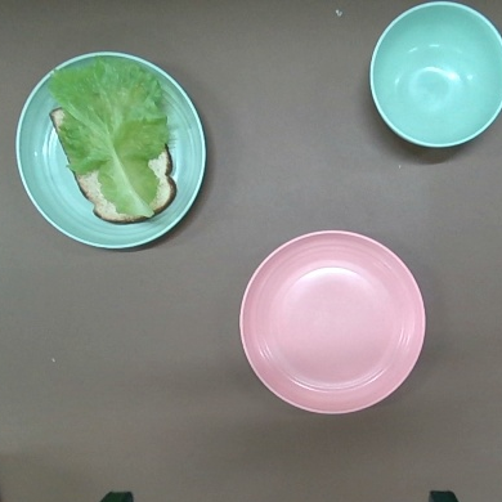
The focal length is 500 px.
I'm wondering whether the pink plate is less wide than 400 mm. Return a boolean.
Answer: True
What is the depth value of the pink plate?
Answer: 554 mm.
